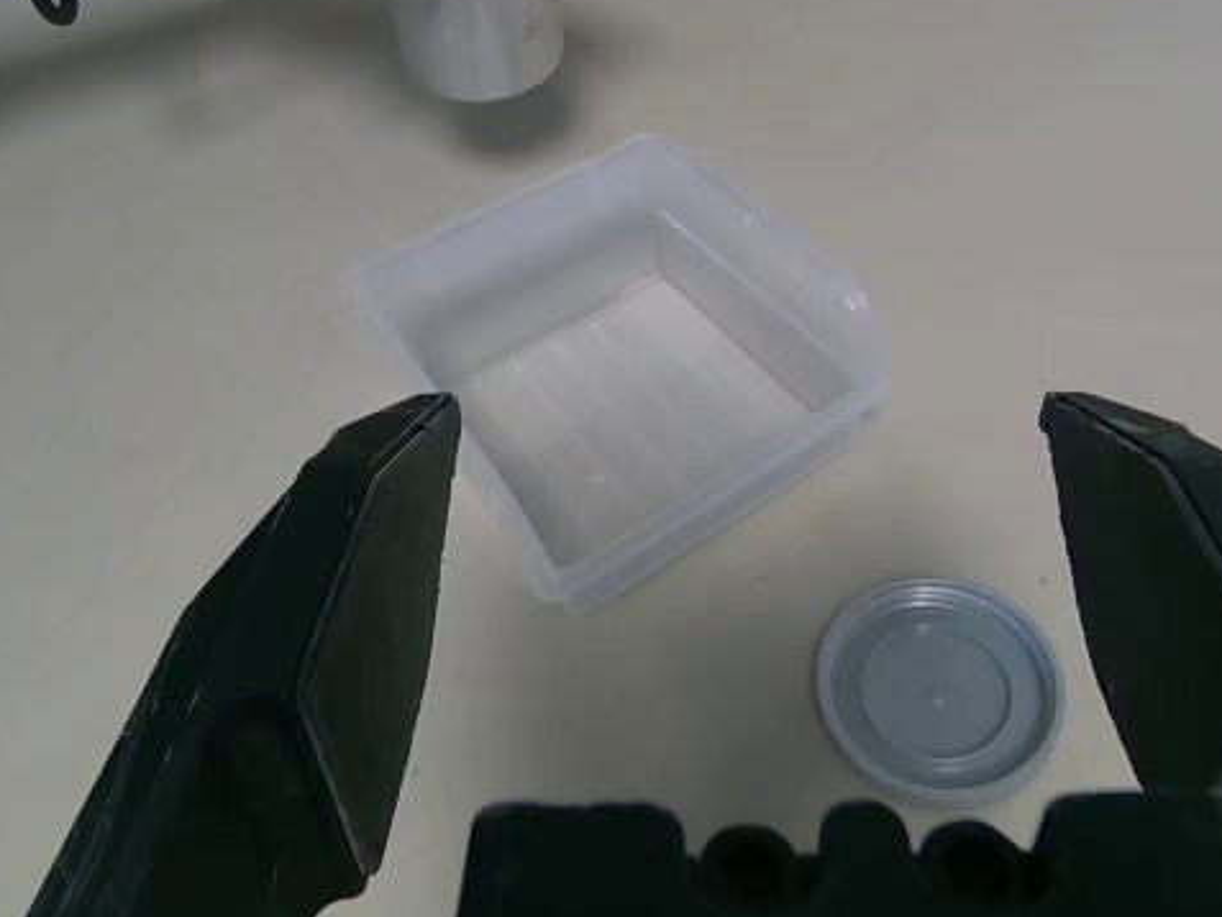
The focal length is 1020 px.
With the gripper opened to 0.087 meters, will the grey cap fit between the fingers?
=> yep
Depth to the grey cap, please.
=> The camera is 0.215 meters from the grey cap.
